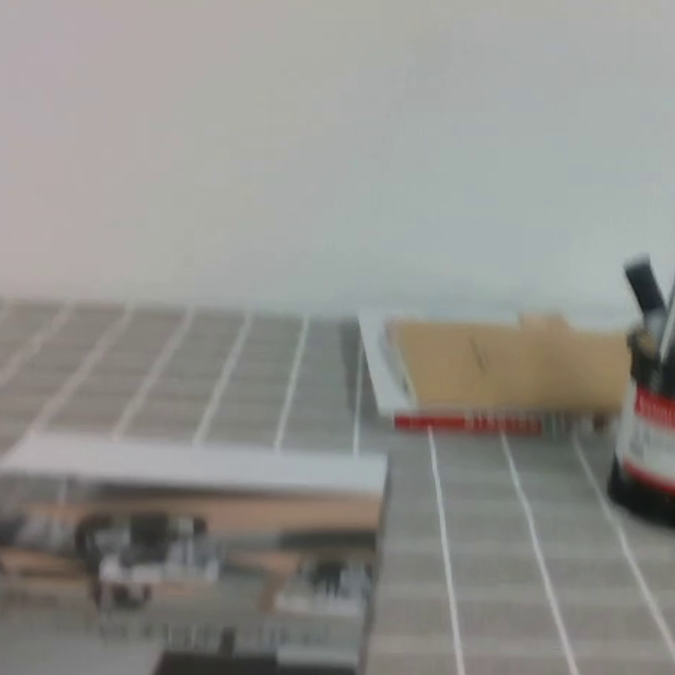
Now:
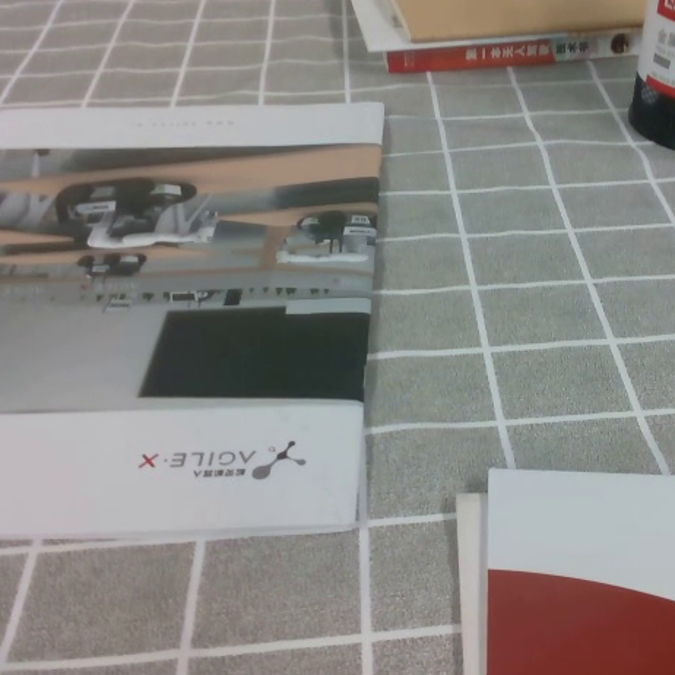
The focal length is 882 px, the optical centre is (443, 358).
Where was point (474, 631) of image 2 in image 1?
out of view
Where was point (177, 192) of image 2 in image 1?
[190, 527]
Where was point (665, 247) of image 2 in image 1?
[640, 624]
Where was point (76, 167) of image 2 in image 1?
[100, 495]
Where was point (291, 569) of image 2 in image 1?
out of view
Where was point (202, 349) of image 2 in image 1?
out of view
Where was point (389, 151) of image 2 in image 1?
[389, 502]
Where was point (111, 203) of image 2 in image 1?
[127, 535]
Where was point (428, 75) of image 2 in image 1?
[430, 435]
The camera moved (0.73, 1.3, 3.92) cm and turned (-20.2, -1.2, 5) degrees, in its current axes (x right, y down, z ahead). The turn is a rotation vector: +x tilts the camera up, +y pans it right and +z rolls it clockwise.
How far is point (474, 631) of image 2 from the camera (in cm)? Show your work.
Match in image 1: out of view, so can't triangulate
Estimated depth ≈ 24.2 cm
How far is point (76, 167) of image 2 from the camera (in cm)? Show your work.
Match in image 1: (100, 495)
Lens distortion: small
Corrected for the turn = (100, 495) rotated by (20.2, 1.2, -5) degrees = (120, 210)
Parallax in x = 120 - 76 = 44 px
Pixels from centre = 120 - 443 = -323 px
Depth = (focal length · move right - pixels from centre · move ahead) / parallax = (882 · 0.73 - (-323) · 3.92) / 44 = (643.86 - (-1266.16)) / 44 = 1910.02 / 44 = 43.4 cm
